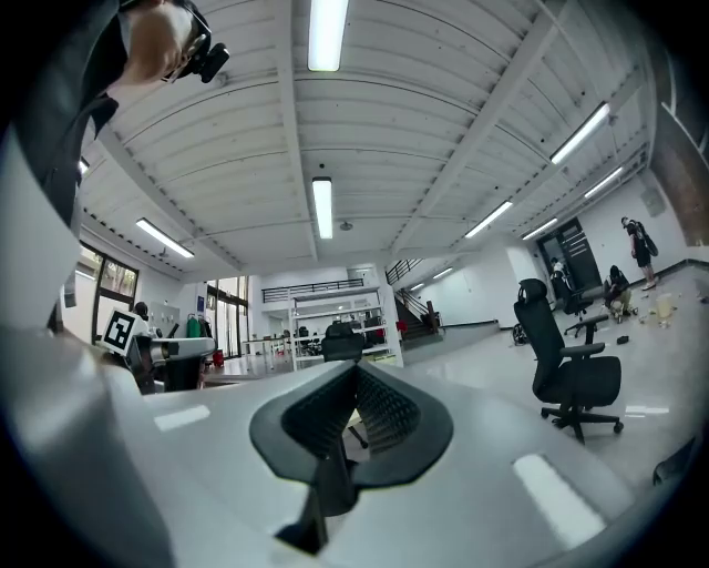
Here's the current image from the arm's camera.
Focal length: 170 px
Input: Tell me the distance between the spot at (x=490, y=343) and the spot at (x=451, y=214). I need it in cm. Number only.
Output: 328
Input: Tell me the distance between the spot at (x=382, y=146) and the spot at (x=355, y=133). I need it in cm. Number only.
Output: 37
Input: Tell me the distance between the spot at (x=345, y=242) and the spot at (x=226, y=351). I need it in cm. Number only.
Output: 599
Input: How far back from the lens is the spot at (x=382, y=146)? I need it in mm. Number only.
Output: 1617
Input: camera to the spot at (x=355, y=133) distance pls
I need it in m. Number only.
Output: 1.42
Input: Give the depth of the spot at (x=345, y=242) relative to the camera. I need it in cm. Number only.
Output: 365
